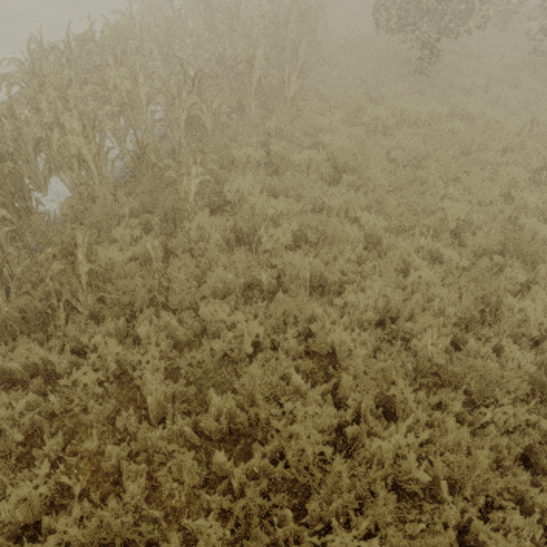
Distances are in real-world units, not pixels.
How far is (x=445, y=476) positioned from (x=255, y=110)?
7280 millimetres

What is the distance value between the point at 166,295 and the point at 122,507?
2.87 m

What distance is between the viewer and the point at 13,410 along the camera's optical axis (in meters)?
5.01

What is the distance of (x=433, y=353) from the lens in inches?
221

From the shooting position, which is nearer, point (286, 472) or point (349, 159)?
point (286, 472)

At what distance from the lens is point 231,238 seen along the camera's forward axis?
23.9 ft

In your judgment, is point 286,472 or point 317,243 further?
point 317,243

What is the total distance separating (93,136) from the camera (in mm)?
7379

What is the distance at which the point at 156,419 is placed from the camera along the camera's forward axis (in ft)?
17.1

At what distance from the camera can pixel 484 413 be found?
5457 mm

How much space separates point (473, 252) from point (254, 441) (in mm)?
4419

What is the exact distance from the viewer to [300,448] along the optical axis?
4.54 m

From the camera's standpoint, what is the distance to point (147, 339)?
19.4 feet

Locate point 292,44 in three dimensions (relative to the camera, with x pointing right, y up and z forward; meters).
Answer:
(0.42, 4.99, 10.68)

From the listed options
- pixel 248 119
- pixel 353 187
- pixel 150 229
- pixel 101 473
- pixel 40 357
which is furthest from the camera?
pixel 248 119

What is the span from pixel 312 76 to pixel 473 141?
14.3ft

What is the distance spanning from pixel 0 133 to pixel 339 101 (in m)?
7.01

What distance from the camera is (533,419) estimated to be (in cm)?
486

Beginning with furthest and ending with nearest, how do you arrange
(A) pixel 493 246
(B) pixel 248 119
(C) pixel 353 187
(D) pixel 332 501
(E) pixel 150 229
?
1. (B) pixel 248 119
2. (C) pixel 353 187
3. (E) pixel 150 229
4. (A) pixel 493 246
5. (D) pixel 332 501

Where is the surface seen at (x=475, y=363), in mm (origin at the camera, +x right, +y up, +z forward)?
(2181, -974, 5374)

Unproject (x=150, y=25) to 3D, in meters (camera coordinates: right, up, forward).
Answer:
(-3.21, 6.49, 12.82)

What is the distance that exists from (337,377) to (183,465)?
1935mm
